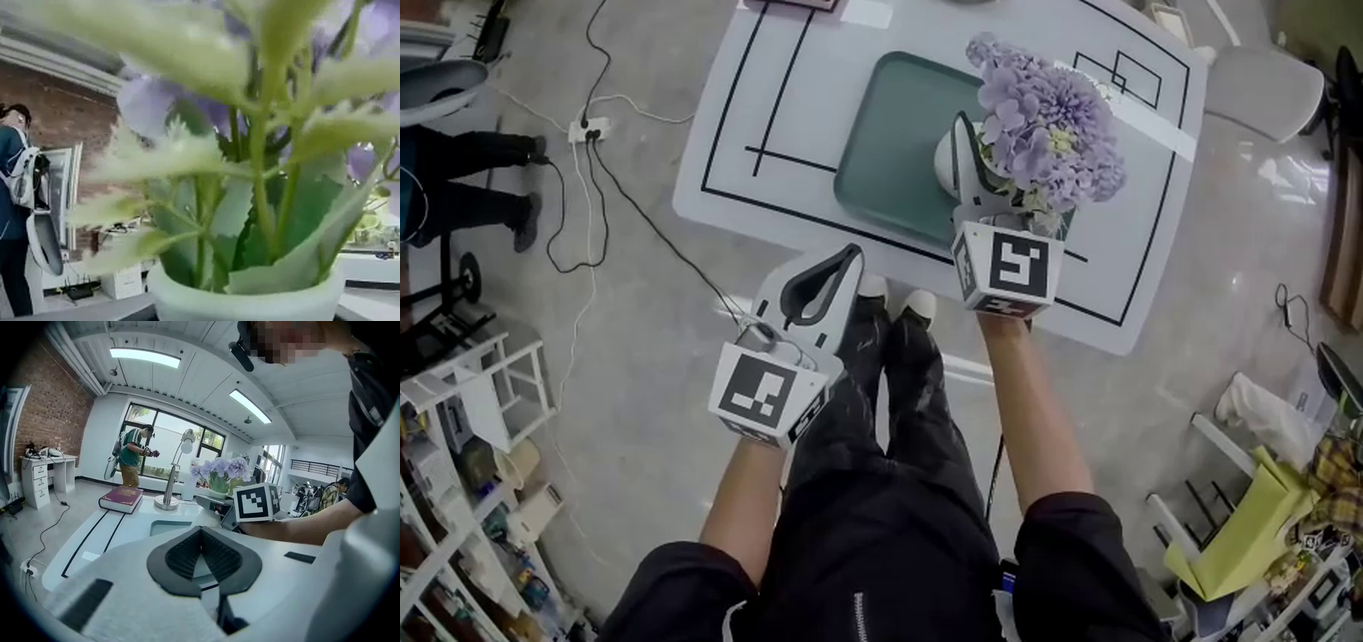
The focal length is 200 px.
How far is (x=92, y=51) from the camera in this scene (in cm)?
246.4

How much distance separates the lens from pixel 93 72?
2.35 metres

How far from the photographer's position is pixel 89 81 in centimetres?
246.6

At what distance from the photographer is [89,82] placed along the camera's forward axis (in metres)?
2.50

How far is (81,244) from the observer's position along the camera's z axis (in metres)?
2.24

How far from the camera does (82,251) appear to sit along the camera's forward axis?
2.22 meters

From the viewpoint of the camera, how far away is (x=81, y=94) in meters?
2.57

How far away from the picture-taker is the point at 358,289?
1553mm

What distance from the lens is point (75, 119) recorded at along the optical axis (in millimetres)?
2504

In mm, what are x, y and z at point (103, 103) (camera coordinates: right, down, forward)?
(-1327, -782, 2772)
